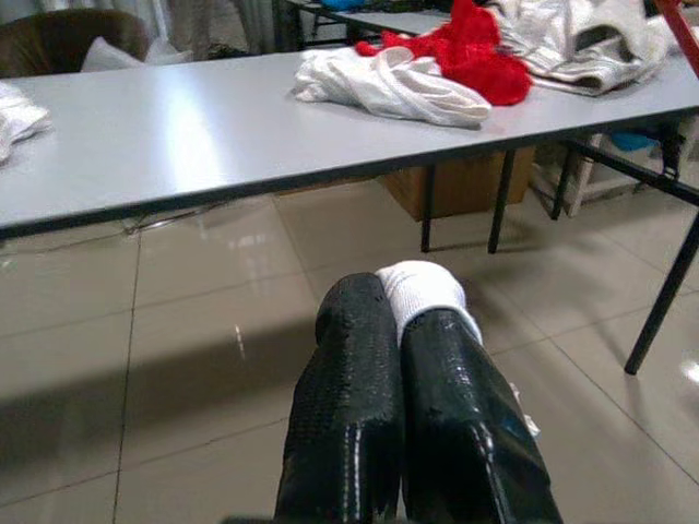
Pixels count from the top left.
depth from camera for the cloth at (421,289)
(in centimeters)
approx. 8.3 cm
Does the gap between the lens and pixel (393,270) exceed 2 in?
yes
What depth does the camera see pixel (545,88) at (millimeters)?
approx. 673 mm
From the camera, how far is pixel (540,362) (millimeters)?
approx. 1121 mm
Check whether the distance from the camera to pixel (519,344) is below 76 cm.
no
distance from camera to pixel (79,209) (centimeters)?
approx. 39.7 cm
